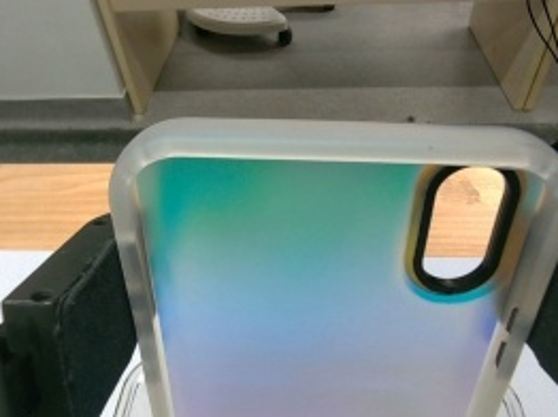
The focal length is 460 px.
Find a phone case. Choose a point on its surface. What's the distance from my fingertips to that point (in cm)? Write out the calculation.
Where the fingertips would meet: at (320, 230), depth: about 11.2 cm
Phone case: at (324, 354), depth: about 9.4 cm
Ahead = object depth - fingertip depth = 9.4 - 11.2 = -1.8 cm
Right of the fingertips: about -0.1 cm
Down from the fingertips: about 2.4 cm
Distance = sqrt(ahead^2 + right^2 + down^2) = sqrt((-1.8)^2 + (-0.1)^2 + 2.4^2) = 3.0 cm
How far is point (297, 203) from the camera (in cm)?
7.8
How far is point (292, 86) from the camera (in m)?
1.531
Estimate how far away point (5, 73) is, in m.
1.350
